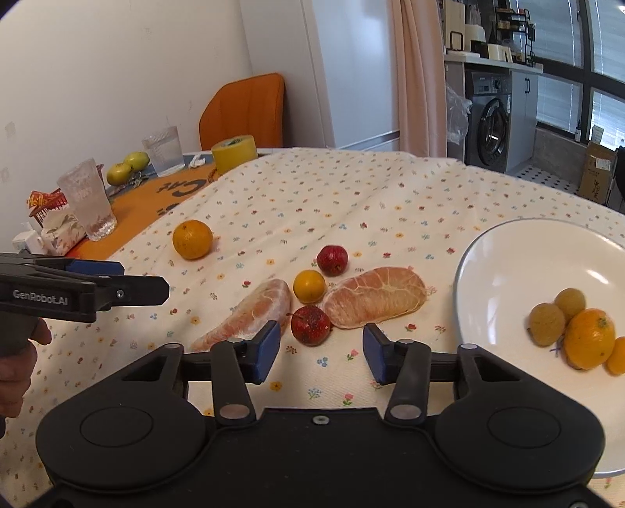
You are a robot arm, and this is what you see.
What's the distance to the small yellow-orange fruit seen at (309, 285) from the camera position (centimeters)? Number only. 21.1
Work out how far the white plate seen at (503, 270) is from the orange seen at (193, 238). In centimeters, please. Number only. 27.7
What's the depth to the white plate seen at (503, 270) (centimeters)? Number only. 18.4
Need depth of the orange seen at (193, 238) from the camera. In centimeters, please. Number only. 27.1
